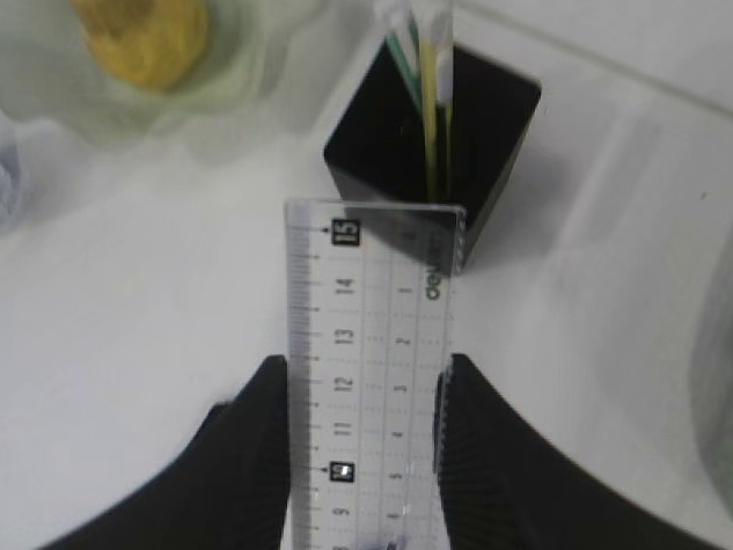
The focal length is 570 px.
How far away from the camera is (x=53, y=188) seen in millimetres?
381

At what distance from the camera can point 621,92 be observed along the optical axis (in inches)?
13.61

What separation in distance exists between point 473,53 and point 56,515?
34.2cm

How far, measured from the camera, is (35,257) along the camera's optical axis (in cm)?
37.4

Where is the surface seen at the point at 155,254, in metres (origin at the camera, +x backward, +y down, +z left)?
(-0.364, -0.013, 0.134)

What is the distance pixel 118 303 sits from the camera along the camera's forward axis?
36.1 centimetres

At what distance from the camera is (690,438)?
1.013 ft

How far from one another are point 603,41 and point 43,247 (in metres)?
0.382

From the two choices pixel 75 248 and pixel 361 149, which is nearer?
pixel 361 149

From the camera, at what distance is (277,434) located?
0.095m

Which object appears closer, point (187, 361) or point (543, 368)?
point (543, 368)

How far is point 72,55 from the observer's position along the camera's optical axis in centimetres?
38.3

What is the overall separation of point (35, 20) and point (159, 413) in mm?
269

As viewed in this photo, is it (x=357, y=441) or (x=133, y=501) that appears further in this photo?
(x=357, y=441)

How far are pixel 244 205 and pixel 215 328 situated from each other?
79mm

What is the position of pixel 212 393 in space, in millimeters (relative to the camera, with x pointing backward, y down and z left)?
(-343, 70, 92)

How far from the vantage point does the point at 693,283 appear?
322 millimetres

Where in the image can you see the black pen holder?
(389,152)
